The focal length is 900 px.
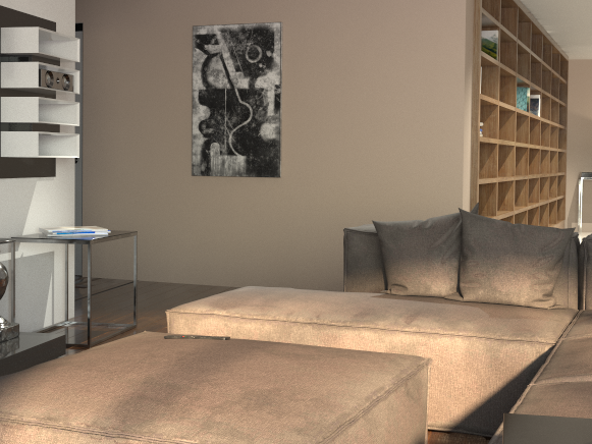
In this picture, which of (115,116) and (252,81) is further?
(115,116)

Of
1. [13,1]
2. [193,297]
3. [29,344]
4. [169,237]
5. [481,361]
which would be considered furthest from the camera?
[169,237]

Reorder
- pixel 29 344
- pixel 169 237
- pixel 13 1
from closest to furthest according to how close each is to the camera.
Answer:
pixel 29 344 < pixel 13 1 < pixel 169 237

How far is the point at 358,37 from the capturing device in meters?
6.48

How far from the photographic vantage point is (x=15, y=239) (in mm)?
4426

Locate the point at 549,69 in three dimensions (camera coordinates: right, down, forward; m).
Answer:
(3.04, -1.82, 10.53)

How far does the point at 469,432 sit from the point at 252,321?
92 centimetres

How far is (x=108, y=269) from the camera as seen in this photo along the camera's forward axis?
7433 millimetres

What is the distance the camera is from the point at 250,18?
6.81 metres

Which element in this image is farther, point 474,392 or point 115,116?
point 115,116

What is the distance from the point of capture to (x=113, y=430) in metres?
2.05

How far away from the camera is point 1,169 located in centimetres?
479

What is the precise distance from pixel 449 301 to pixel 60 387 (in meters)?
1.77

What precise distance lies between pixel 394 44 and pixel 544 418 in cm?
514

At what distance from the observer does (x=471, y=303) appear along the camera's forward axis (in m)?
3.55

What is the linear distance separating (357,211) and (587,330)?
139 inches

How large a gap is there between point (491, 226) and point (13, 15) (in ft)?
9.29

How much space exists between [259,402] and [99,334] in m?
3.13

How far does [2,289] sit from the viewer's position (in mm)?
4387

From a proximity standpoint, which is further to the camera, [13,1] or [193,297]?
[193,297]

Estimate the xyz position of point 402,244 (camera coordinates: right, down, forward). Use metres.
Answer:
(0.46, 0.10, 3.81)

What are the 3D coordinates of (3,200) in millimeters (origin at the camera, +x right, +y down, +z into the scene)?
(-1547, -119, 4839)

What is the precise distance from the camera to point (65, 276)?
5404 millimetres
